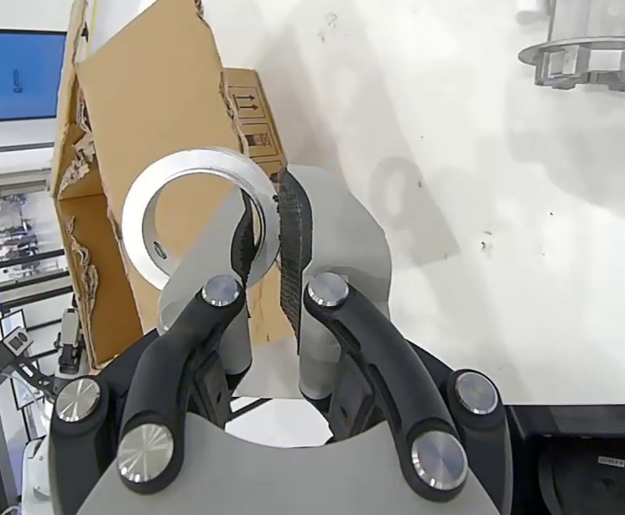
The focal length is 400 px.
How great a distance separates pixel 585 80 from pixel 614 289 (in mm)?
100

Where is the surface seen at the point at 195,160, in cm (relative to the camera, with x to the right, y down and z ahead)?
(-3.6, -2.8, 11.4)

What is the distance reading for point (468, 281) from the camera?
0.838 feet

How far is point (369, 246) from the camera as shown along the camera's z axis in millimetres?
97

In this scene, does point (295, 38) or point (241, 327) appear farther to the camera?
point (295, 38)

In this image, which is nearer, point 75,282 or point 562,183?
point 562,183

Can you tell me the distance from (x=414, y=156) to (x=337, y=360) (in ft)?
0.67

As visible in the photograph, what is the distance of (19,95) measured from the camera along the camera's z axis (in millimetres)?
3562

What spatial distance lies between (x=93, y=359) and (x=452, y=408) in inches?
21.08

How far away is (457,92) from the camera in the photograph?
0.729ft

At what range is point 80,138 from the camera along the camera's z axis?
1.246ft

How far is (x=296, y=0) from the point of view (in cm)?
30.5

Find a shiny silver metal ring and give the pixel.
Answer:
(194,164)

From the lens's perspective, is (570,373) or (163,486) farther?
(570,373)

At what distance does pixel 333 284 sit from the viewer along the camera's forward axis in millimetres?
87

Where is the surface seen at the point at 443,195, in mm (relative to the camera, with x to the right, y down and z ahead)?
(80, -38, 252)

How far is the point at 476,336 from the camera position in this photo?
0.857ft

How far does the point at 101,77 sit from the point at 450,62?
9.22 inches
